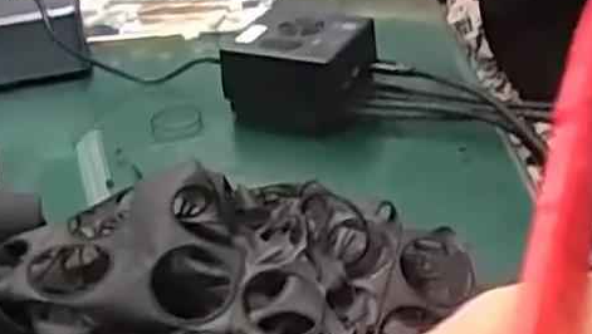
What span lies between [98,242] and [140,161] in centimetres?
18.8

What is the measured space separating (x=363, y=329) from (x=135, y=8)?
43.4cm

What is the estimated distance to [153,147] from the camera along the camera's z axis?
21.69 inches

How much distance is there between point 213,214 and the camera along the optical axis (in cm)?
38.5

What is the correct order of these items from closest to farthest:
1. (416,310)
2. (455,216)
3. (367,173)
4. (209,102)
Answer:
(416,310)
(455,216)
(367,173)
(209,102)

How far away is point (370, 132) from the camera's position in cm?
54.1

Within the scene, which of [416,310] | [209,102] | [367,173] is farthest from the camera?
[209,102]

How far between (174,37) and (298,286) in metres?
0.39

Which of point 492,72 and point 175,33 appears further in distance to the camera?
point 492,72

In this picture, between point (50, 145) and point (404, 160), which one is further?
point (50, 145)

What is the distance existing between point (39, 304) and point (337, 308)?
0.12 m

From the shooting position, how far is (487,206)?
0.47 meters

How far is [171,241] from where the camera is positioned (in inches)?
13.85

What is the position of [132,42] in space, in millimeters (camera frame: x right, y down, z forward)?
(-127, -97, 693)

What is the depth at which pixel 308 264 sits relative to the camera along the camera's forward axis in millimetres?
364

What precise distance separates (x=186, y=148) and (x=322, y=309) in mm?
225

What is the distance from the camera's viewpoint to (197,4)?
71.1 cm

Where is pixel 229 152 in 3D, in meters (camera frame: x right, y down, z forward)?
(-0.040, -0.009, 0.534)

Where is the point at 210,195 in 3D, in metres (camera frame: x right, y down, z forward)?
(-0.037, 0.012, 0.386)

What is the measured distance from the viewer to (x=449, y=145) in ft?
1.71

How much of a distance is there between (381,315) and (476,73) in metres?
0.66

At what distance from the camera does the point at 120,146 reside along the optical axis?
54.1cm
